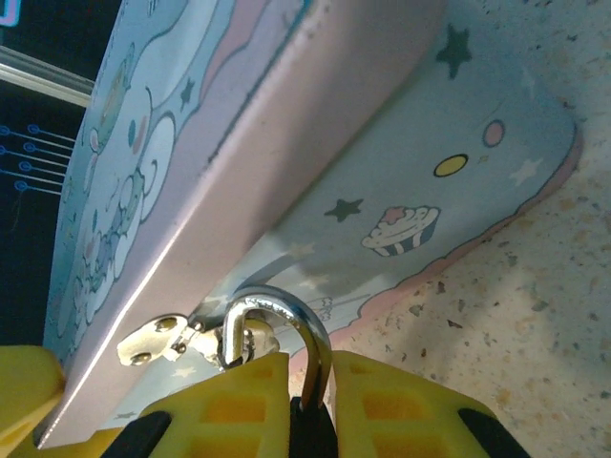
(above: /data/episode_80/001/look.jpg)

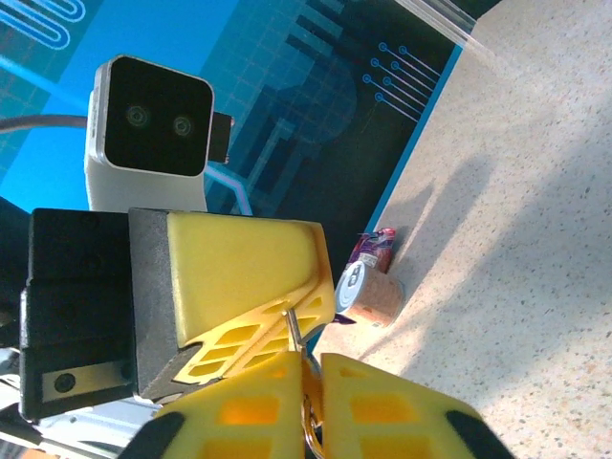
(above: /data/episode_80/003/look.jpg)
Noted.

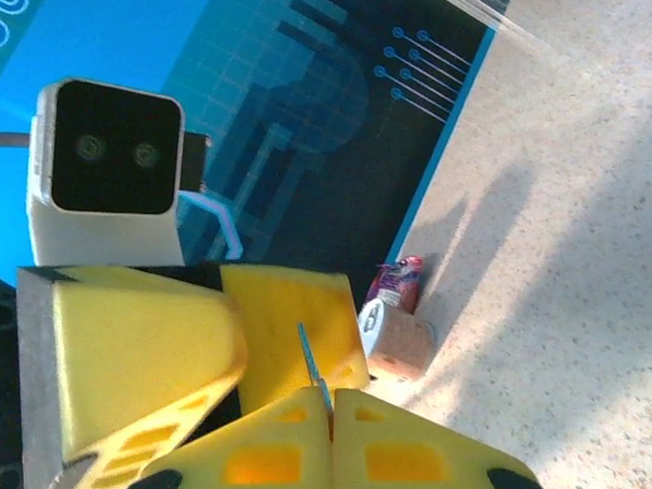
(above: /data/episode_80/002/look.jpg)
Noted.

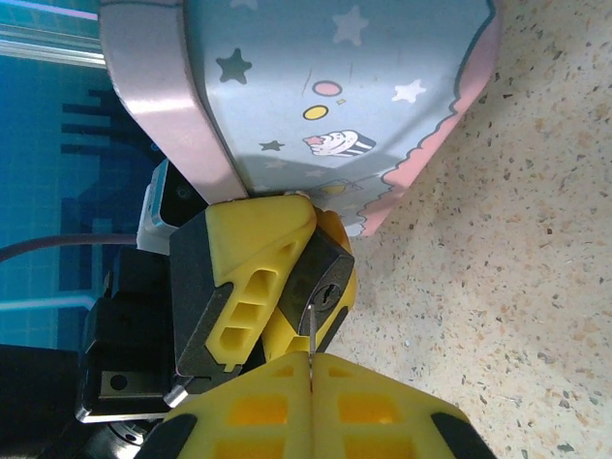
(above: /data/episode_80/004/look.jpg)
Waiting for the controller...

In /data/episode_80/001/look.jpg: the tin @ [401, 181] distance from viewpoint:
6.6 centimetres
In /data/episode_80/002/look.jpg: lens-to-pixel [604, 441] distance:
27.6 centimetres
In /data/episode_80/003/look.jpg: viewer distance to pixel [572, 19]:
43.3 centimetres
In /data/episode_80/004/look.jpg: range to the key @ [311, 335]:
12.4 centimetres
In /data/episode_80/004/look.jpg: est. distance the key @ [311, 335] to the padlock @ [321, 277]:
2.0 centimetres
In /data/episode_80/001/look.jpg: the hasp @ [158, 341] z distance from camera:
8.1 centimetres
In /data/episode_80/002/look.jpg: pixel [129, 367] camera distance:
8.9 centimetres
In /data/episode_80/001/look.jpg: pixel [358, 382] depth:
7.4 centimetres
